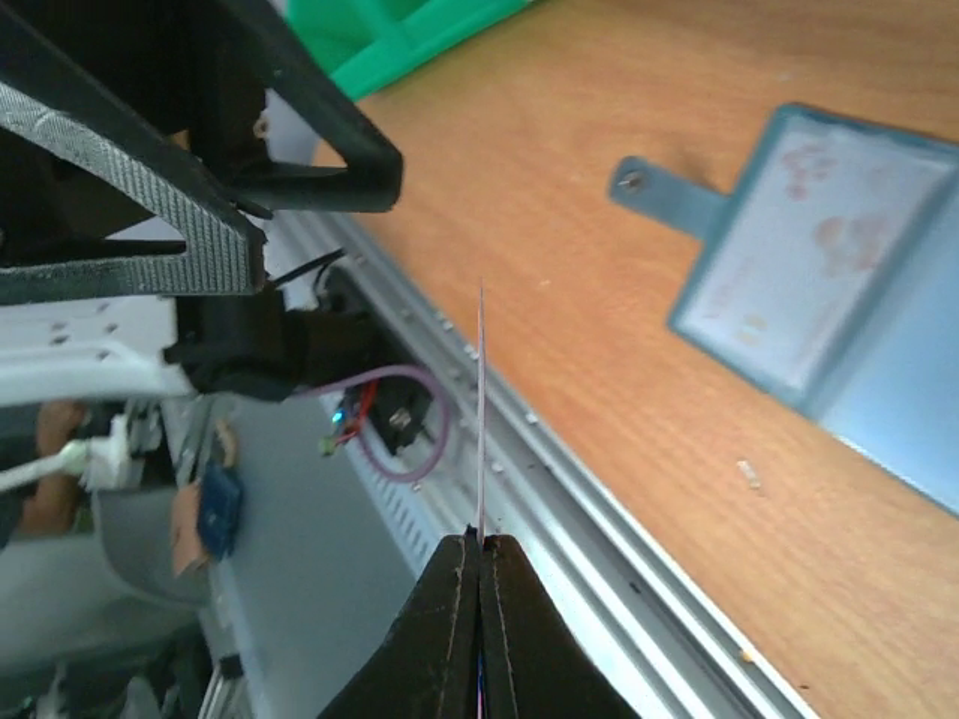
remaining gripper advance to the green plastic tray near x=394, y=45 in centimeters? Approx. 38.7 centimeters.
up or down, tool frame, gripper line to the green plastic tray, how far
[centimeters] Target offset 8.8 centimeters up.
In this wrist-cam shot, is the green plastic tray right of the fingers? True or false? false
